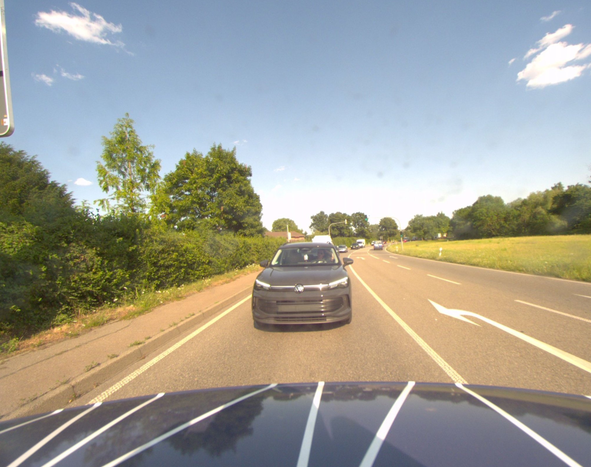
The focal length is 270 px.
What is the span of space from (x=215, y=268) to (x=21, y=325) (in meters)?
8.01

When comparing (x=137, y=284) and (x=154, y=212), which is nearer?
(x=137, y=284)

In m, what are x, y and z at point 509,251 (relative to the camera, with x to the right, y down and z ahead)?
(17.24, 1.43, 19.74)

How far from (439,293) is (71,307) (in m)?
9.48

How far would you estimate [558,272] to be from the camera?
9.18 metres

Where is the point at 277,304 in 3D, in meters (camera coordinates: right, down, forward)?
(-0.27, 1.16, 4.28)

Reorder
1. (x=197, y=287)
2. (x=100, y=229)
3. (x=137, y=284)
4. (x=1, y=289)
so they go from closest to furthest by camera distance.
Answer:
(x=1, y=289) → (x=137, y=284) → (x=100, y=229) → (x=197, y=287)

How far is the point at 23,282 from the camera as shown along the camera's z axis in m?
5.15

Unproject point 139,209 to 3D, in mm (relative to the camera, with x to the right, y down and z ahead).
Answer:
(-8251, -1253, 15383)

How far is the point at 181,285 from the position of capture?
33.6 ft

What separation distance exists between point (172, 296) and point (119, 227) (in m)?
2.50

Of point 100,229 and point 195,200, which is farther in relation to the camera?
point 195,200

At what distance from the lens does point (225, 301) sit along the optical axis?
7.81 m

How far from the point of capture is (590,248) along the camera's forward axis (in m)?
16.2

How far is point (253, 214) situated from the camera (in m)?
24.8

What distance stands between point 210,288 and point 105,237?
11.9 feet

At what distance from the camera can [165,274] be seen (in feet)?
29.2

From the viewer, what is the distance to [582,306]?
17.9 feet

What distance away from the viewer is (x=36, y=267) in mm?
5414

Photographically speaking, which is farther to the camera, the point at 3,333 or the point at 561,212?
the point at 561,212

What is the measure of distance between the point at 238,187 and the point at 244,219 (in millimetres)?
2680

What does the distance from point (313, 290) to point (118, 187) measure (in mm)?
14229

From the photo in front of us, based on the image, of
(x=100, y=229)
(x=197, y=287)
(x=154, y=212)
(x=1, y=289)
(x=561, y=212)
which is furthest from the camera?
(x=561, y=212)
